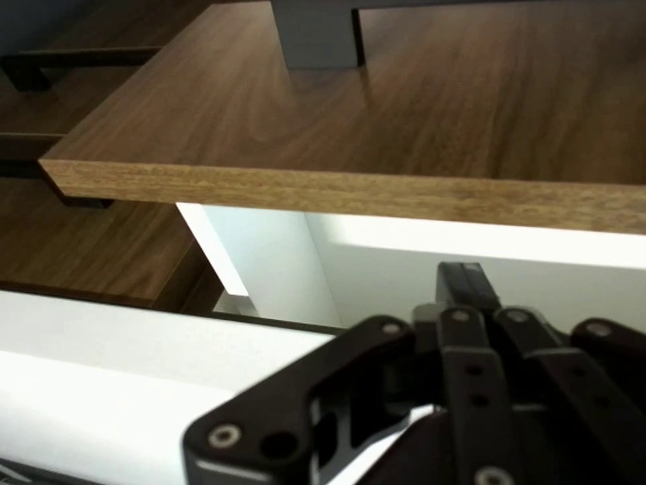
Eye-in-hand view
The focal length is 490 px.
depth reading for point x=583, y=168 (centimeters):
14.0
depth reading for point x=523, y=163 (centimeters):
14.7
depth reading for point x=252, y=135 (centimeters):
18.9
